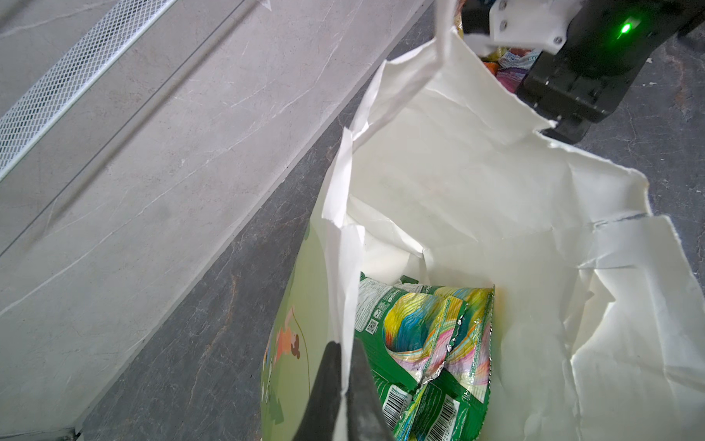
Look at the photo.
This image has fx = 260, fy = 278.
- Let me know the depth of the point at x=619, y=200.
[A] 16 cm
[B] 32 cm
- A
- Which object lies further away from the lens, the point at x=323, y=376 or the point at x=258, y=206?
[A] the point at x=323, y=376
[B] the point at x=258, y=206
- B
- Is it the case that the point at x=59, y=403 is closer to the camera than the point at x=339, y=367?
[A] No
[B] Yes
- A
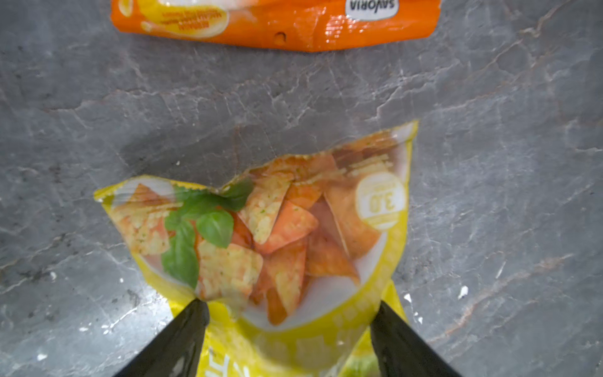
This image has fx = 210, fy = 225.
- Let me know the depth of the point at x=514, y=183.
[A] 9 cm
[B] 5 cm
[C] 14 cm
[D] 24 cm
- C
- Which object lies further away from the lens, the point at x=290, y=113 or the point at x=420, y=184?
[A] the point at x=290, y=113
[B] the point at x=420, y=184
- B
- Is it the case that the point at x=120, y=118 is closer to the camera than the point at x=472, y=236?
[A] Yes
[B] No
- A
